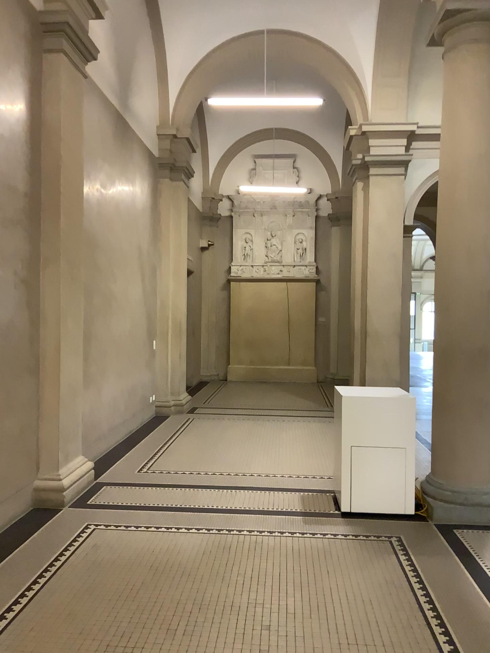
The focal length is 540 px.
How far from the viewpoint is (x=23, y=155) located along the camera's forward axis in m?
4.38

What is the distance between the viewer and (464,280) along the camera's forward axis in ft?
14.5

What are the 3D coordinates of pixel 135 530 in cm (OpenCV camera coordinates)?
(-82, 159, 410)

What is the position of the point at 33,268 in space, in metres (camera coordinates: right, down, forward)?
(-1.76, -0.43, 4.54)

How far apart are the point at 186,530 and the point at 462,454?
90.8 inches

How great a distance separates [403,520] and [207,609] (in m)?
2.07

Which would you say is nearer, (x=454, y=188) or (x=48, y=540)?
(x=48, y=540)

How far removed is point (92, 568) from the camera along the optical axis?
3475 millimetres

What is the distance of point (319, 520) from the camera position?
14.3 ft

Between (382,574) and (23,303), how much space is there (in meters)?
3.32

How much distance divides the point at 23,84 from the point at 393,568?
4.56 metres

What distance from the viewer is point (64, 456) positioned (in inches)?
190

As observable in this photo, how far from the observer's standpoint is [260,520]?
4.32 meters

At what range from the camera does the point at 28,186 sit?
4.50 meters

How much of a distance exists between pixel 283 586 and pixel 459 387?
2.22m

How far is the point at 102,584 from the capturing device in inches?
129

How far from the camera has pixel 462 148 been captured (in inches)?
179

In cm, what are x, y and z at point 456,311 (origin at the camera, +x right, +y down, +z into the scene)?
(177, -7, 451)

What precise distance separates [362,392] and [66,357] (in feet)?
8.55
